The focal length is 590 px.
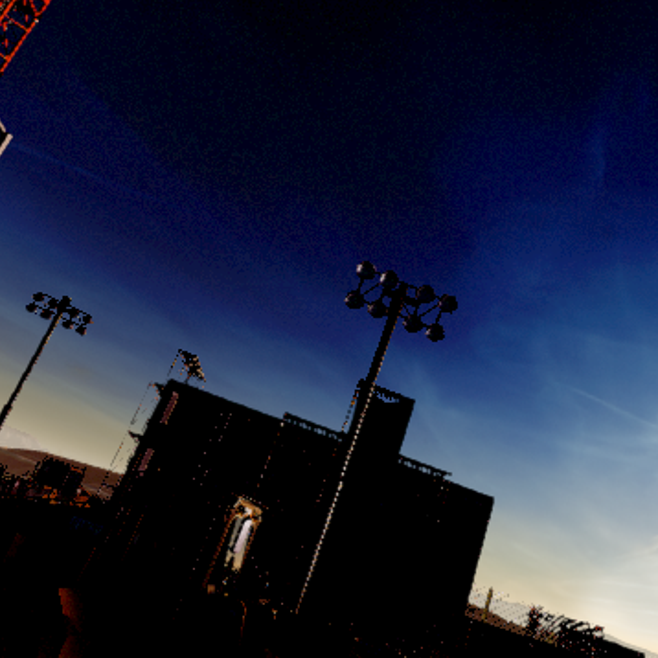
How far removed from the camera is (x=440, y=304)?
1553 centimetres

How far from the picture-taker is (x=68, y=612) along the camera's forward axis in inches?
352

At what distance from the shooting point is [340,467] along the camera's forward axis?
14.5 meters

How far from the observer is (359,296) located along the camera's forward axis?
15837 mm

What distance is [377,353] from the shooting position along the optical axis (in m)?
15.7
